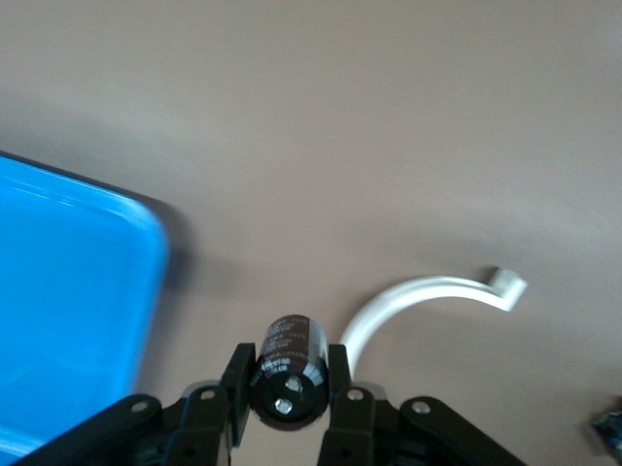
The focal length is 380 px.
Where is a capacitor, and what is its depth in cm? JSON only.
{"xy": [290, 378], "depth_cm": 12.9}
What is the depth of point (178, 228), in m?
0.288
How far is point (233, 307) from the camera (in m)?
0.295
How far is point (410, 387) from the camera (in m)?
0.300
